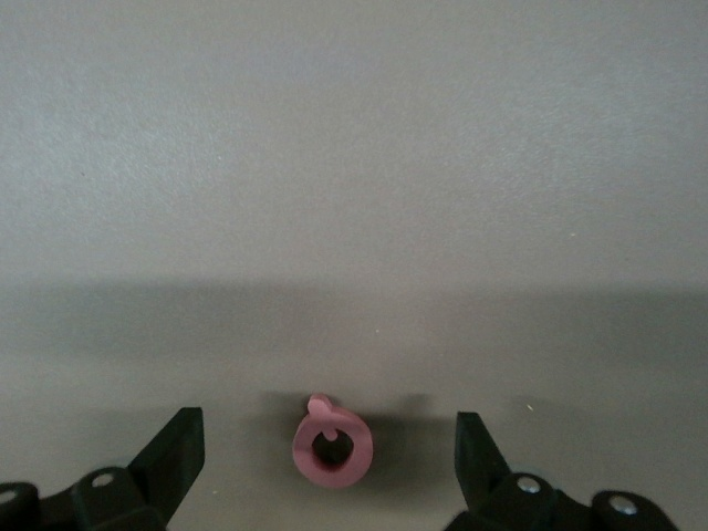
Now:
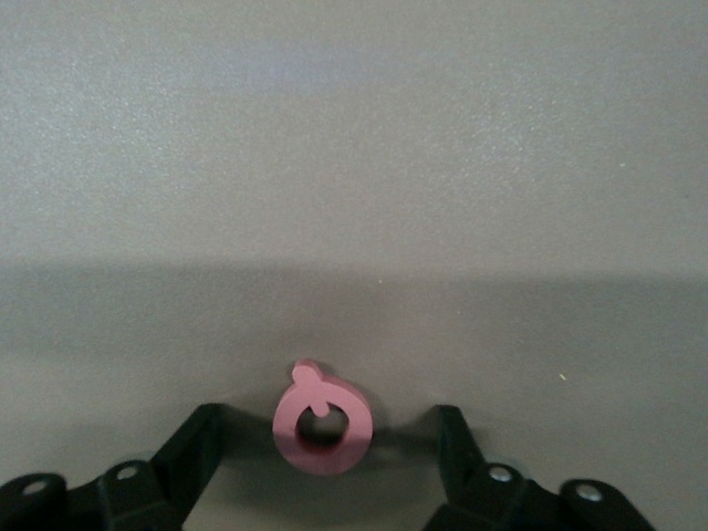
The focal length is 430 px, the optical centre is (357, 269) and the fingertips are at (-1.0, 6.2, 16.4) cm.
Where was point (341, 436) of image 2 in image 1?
[348, 456]
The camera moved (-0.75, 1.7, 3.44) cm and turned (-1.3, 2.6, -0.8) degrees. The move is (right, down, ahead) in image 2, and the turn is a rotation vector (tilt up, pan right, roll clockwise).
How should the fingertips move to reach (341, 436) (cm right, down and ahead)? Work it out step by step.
In image 1: (348, 456)
Lens distortion: small
Without the rotation = (348, 456) rotated by (1.3, -2.6, 0.8) degrees = (326, 445)
Disparity in x = 326 − 341 = -15 px
Pixels from centre = 326 − 357 = -31 px
Depth = (focal length × move right − pixels from centre × move ahead) / disparity = (430 × (-0.75) − (-31) × 3.44) / (-15) = (-322.5 − (-106.64)) / (-15) = -215.86 / (-15) = 14.4 cm
Right of the camera = (x − centre x) × depth / focal length = (341 − 357) × 14.4 / 430 = -0.5 cm
Down from the camera = (y − centre y) × depth / focal length = (436 − 269) × 14.4 / 430 = 5.6 cm
From the fingertips = (right, down, depth) − fingertips = (-0.5, 5.6, 14.4) − (-1.0, 6.2, 16.4) = (0.5, -0.6, -2.0) cm
Is that point where the fingertips would close? yes
